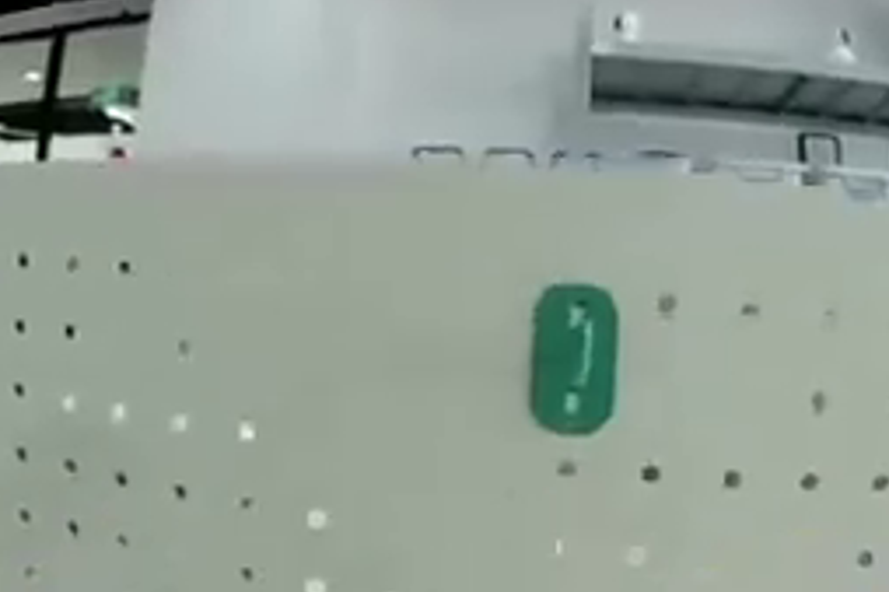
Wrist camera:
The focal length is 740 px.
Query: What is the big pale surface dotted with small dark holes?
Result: A perforated board
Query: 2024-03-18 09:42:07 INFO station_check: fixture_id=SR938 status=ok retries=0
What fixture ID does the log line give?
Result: SR938
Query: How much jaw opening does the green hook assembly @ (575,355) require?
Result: 2.6 cm.
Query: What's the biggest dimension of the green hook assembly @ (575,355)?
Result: 4.5 cm.
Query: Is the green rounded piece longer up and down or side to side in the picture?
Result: It is longer up and down.
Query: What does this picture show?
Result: A blurry close view of a pale panel with rows of small holes and a green rounded piece on it, with a light wall behind.
